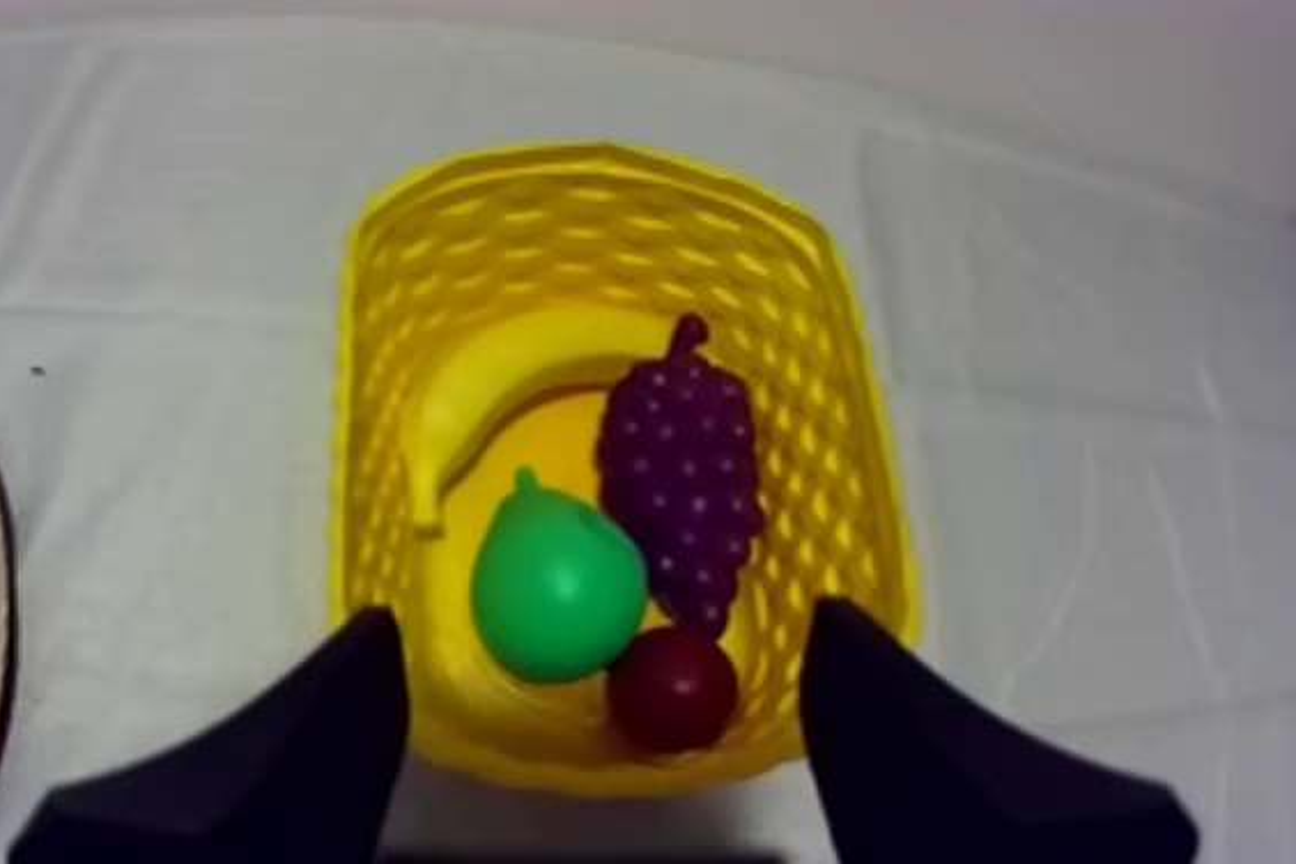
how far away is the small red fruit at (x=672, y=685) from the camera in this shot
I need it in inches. Roughly 12.0 inches.
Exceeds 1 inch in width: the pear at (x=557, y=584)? Yes.
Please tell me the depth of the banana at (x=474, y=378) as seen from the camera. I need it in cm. Roughly 33.8 centimeters.
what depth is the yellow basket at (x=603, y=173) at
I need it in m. Roughly 0.321 meters.
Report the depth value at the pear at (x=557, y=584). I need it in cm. Roughly 28.9 centimeters.
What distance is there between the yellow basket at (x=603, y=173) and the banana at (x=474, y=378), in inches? Roughly 3.6 inches.
